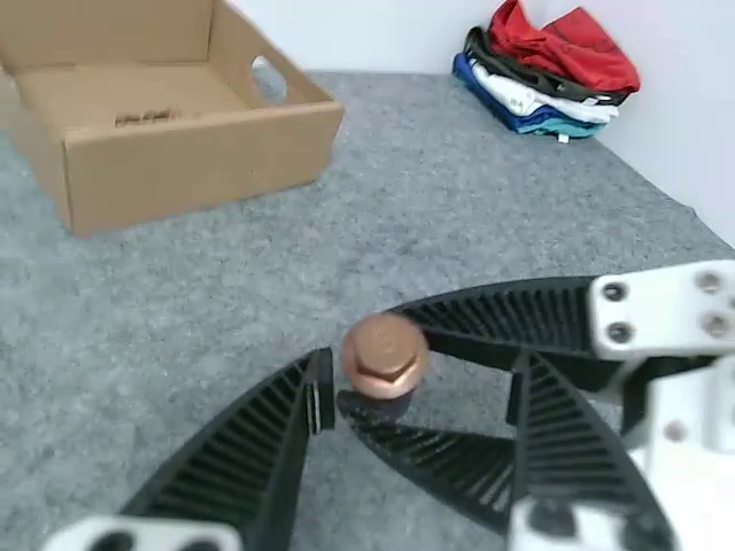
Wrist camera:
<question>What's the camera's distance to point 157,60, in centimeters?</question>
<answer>Roughly 45.8 centimeters</answer>
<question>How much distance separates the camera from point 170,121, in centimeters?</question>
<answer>Roughly 29.9 centimeters</answer>
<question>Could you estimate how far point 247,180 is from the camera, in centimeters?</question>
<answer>Roughly 36.6 centimeters</answer>
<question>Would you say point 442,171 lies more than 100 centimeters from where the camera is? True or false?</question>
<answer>False</answer>
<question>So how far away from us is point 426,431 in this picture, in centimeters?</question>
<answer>Roughly 13.2 centimeters</answer>
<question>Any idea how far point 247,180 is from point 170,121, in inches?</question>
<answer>Roughly 3.0 inches</answer>
